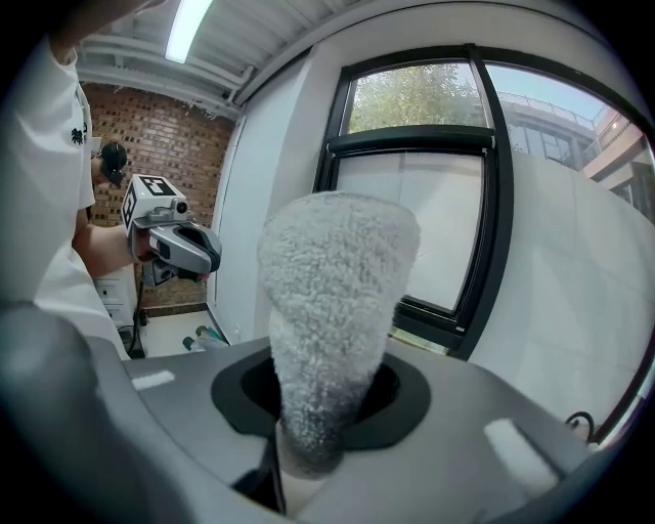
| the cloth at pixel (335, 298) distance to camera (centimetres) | 5.8 |
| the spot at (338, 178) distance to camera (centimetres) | 85.4 |
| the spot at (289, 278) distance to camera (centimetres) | 6.1 |
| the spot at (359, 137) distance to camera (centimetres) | 64.9 |
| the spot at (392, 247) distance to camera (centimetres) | 6.1 |
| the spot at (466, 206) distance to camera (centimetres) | 44.4 |
